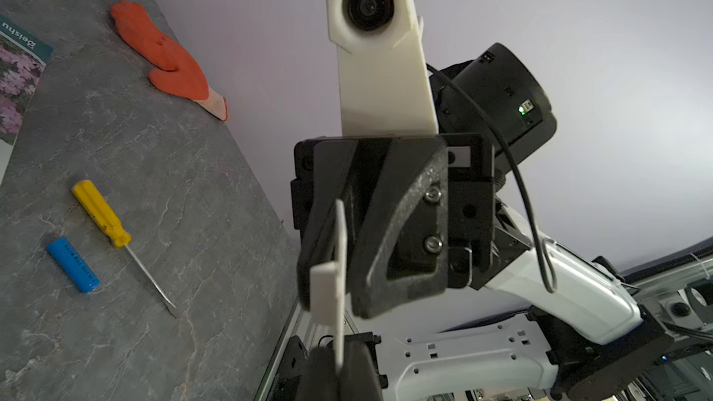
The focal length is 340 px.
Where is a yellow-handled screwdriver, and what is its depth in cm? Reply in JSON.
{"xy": [88, 195], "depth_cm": 32.1}
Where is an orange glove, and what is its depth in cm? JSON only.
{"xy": [177, 78], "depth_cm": 54.0}
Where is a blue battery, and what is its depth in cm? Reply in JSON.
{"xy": [61, 251], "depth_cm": 28.2}
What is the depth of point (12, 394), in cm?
22.7
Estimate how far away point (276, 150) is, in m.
0.67
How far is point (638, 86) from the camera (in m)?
0.58
